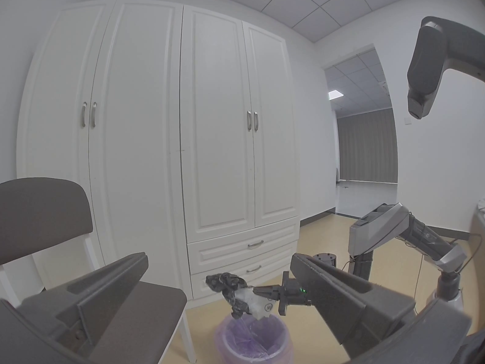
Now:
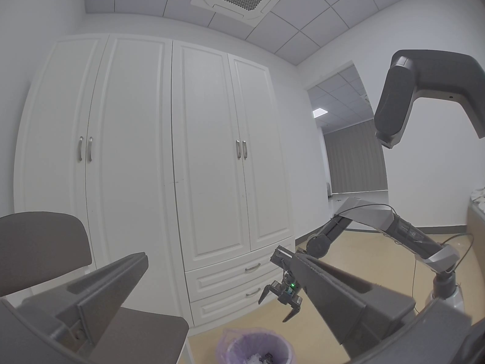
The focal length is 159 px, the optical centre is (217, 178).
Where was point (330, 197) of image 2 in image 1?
[338, 183]
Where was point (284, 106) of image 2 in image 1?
[299, 83]
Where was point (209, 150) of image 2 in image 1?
[218, 119]
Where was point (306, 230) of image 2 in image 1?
[312, 212]
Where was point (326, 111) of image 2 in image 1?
[341, 94]
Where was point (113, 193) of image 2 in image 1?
[116, 159]
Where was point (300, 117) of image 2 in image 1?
[315, 97]
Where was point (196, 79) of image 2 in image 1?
[207, 45]
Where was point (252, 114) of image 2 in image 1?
[265, 85]
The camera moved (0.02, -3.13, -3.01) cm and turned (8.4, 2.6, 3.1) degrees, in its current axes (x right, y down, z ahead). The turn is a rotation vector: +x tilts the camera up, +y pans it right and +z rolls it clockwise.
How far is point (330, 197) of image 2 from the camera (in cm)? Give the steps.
In image 1: (338, 183)
Lens distortion: too large to triangulate
Depth by eye ≈ 535.6 cm
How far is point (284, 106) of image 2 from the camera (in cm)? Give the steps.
In image 1: (299, 83)
Lens distortion: too large to triangulate
Depth by eye ≈ 199.3 cm
